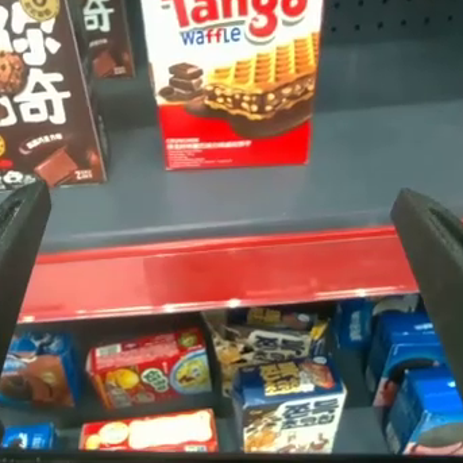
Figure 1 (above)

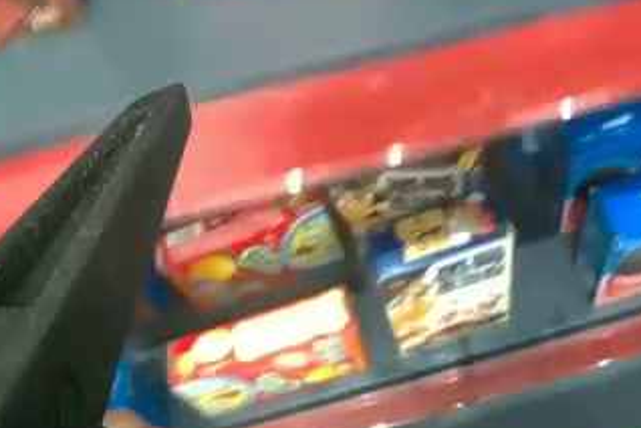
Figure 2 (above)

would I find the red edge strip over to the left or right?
right
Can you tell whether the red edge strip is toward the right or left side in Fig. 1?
right
